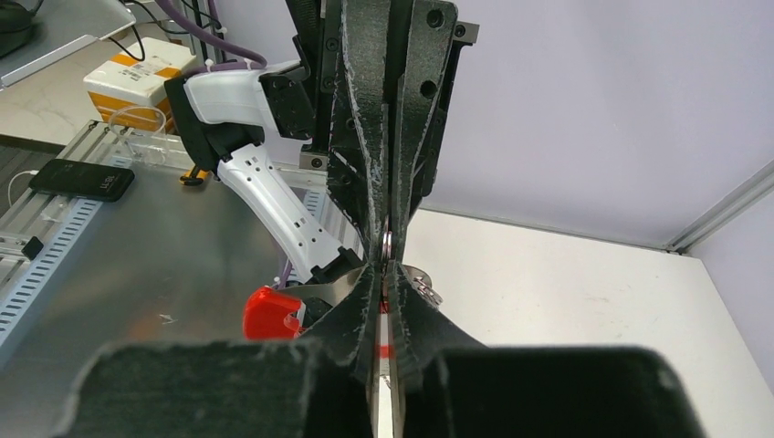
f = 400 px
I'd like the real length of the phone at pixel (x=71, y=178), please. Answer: approx. 152 mm
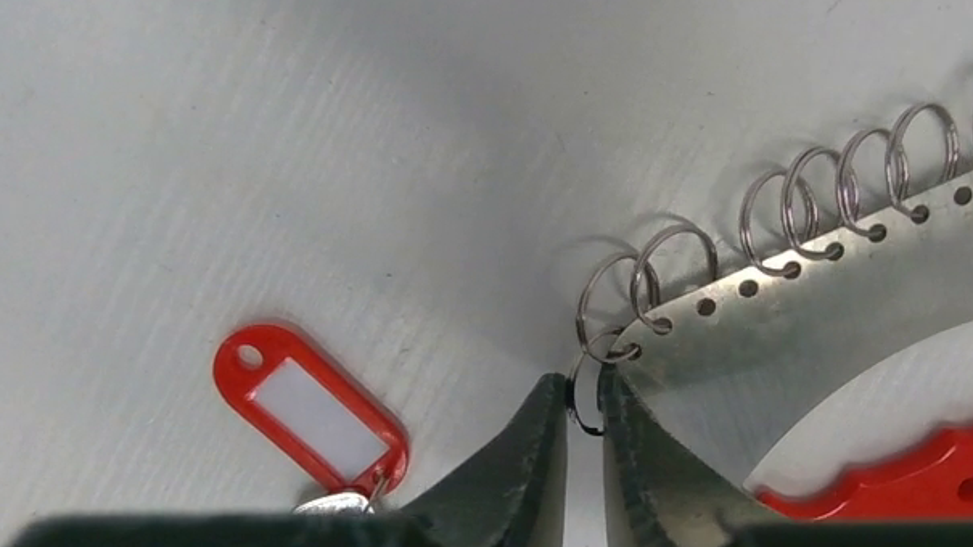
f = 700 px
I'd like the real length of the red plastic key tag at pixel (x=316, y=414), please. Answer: approx. 49 mm
